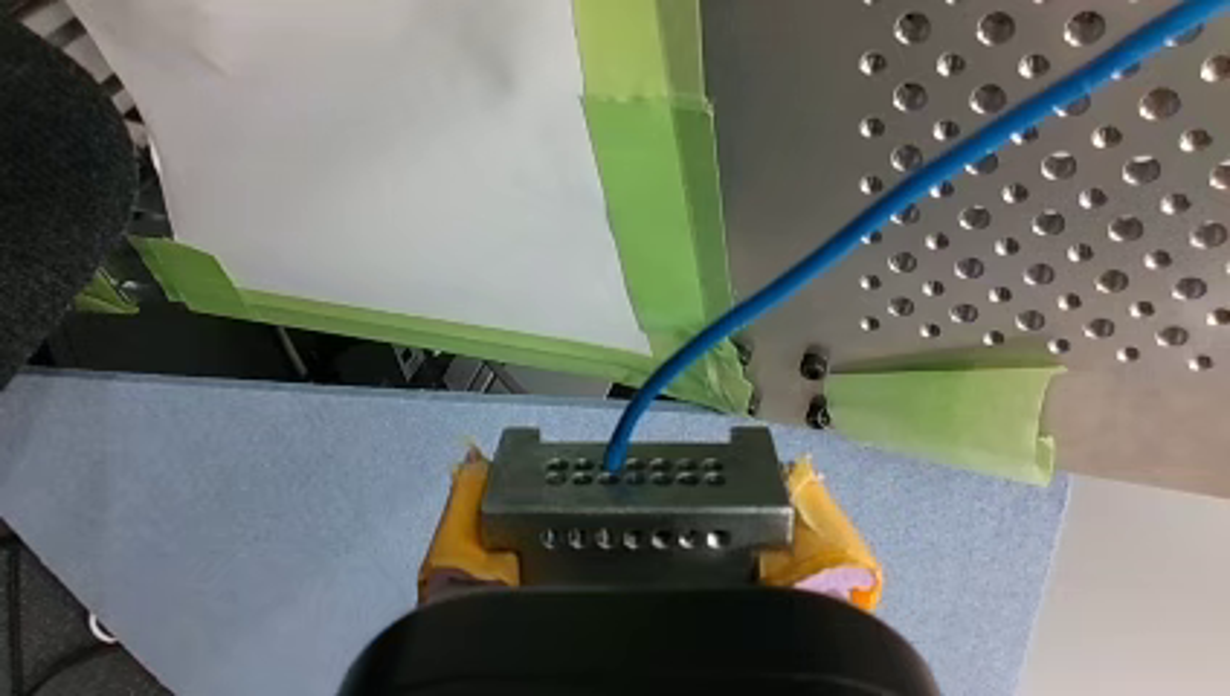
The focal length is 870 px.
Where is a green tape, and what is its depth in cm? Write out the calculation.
Position in the image: (955, 416)
Edges: (834, 426), (1039, 426)
Size in the image = 1039 - 834 = 205 px
Physical size ≈ 7.8 cm
Depth = focal length * physical size / size in the image = 870 * 7.8 / 205 = 33.1 cm
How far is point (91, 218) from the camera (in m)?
0.396
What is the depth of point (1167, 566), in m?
0.431
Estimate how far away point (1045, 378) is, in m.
0.301
